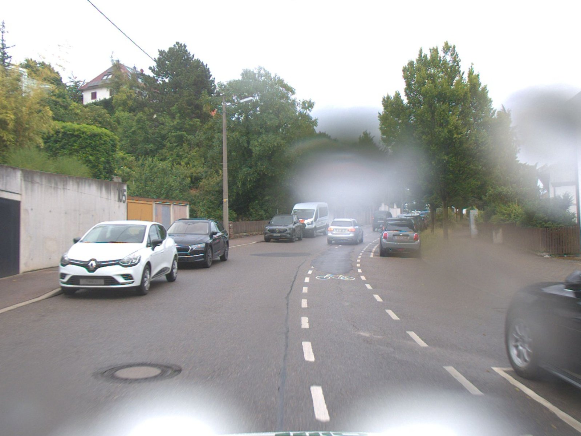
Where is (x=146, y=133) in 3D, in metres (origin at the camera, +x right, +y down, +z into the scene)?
(-14.74, -8.25, 59.95)

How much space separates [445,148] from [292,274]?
35.1 feet

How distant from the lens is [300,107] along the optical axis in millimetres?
48123

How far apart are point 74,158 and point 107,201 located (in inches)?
107

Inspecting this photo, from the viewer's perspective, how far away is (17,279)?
15.2 m

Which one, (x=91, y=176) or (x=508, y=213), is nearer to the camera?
(x=91, y=176)

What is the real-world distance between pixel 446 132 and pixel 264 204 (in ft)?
85.2

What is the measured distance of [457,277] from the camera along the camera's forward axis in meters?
17.2

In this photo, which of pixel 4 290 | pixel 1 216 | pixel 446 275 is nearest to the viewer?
pixel 4 290

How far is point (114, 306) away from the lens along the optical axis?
35.8 ft

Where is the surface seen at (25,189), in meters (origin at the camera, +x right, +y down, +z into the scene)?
(-7.12, -0.72, 15.78)

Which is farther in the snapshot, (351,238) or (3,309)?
(351,238)

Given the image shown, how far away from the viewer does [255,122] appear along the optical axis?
47.9 meters

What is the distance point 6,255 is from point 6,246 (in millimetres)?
228

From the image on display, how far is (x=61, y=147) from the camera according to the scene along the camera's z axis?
2295 centimetres

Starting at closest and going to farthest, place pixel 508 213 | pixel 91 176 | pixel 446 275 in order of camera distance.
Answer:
pixel 446 275 → pixel 91 176 → pixel 508 213

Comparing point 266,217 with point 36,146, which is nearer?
point 36,146

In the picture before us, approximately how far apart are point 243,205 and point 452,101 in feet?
91.9

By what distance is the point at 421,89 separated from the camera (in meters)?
24.9

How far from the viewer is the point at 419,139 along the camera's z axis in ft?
89.9

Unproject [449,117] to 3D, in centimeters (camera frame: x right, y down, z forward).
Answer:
(655, -395, 2416)

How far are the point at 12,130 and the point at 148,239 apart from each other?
823 cm

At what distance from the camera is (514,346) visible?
20.3 ft
